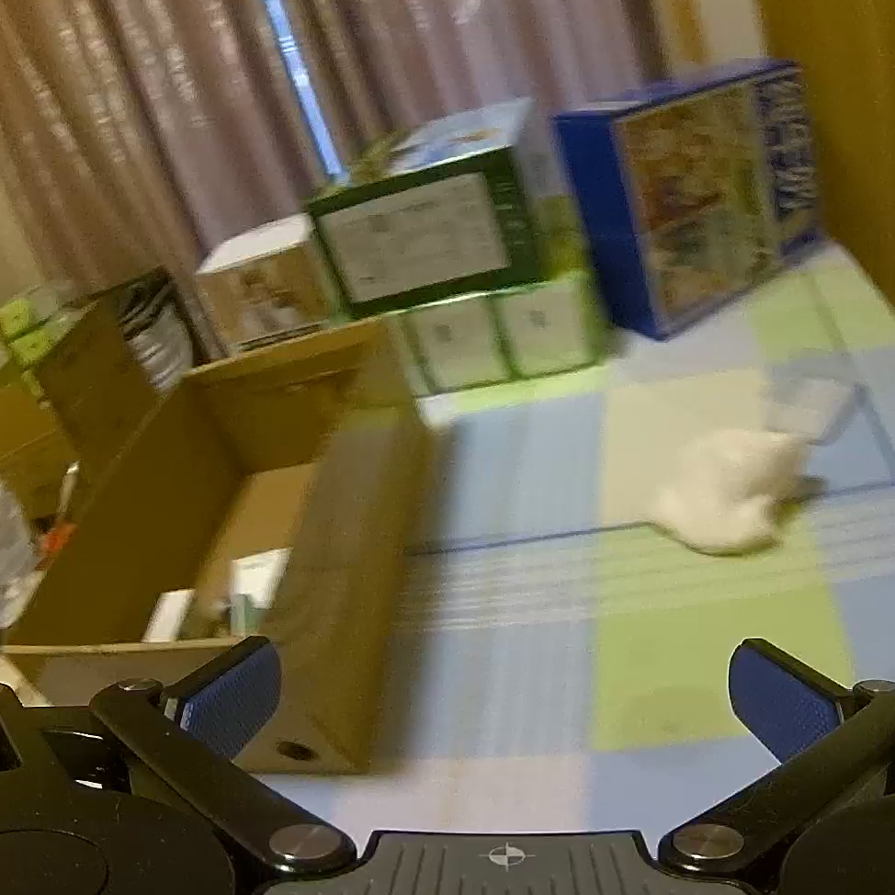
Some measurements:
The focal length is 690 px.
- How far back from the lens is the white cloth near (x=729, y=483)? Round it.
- Approx. 42 cm
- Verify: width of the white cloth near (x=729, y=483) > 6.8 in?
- No
